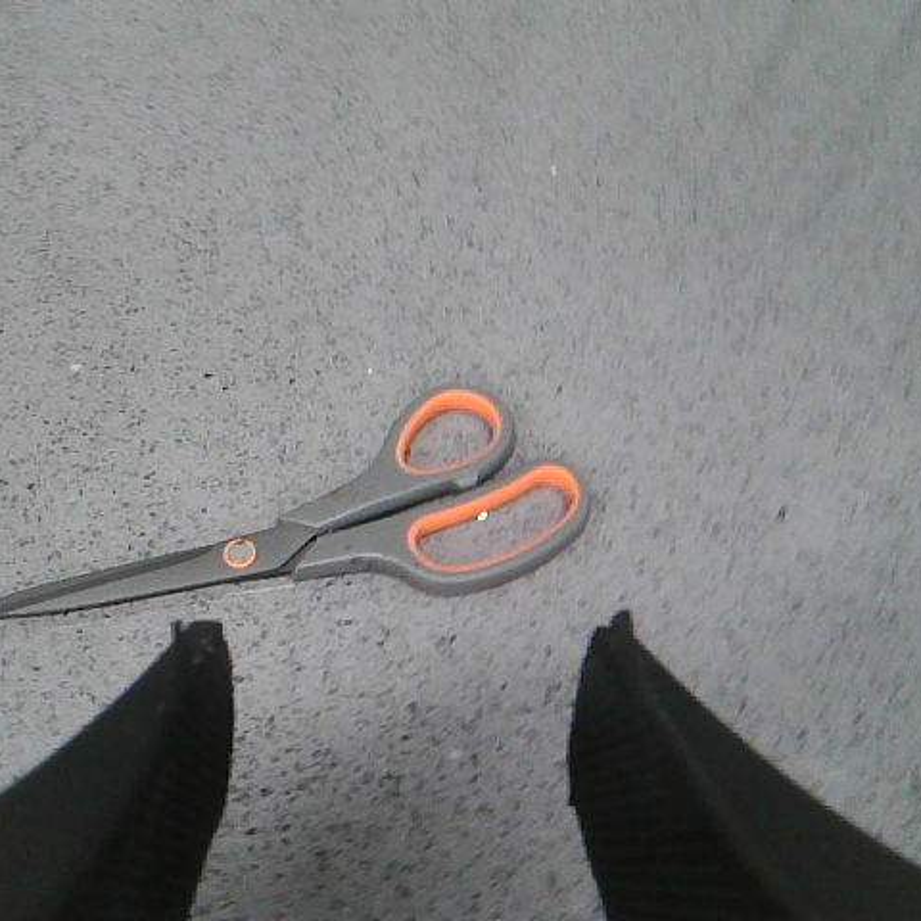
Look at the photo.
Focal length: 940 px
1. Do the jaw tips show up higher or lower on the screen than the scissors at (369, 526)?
lower
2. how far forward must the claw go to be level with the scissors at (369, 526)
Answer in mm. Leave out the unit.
186
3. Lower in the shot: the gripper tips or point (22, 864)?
point (22, 864)
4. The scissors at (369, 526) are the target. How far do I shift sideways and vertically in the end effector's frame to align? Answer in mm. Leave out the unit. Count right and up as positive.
(-11, -71)
